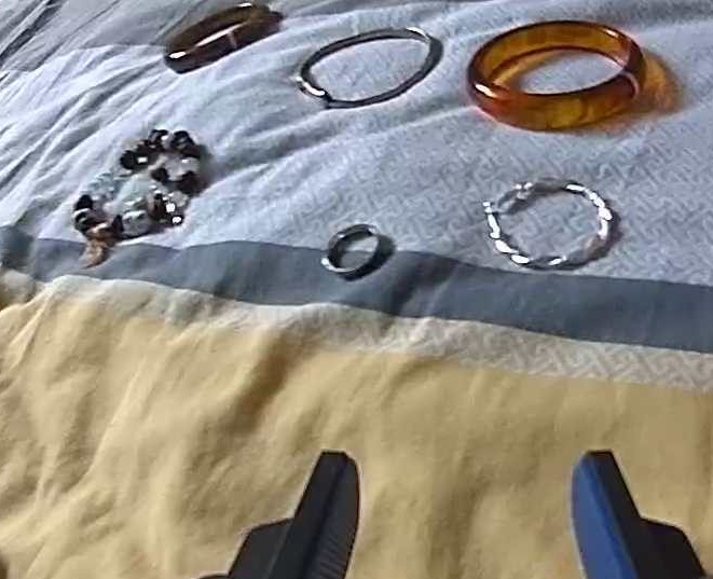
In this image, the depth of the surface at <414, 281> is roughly 21cm.
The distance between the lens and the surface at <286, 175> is 27cm.
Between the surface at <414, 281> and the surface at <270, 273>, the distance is 6cm.
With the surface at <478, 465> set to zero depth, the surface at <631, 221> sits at 4cm.
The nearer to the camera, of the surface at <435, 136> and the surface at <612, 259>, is the surface at <612, 259>.
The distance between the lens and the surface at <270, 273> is 23cm.
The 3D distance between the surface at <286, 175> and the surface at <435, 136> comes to 6cm.
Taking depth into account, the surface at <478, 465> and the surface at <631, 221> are 10cm apart.
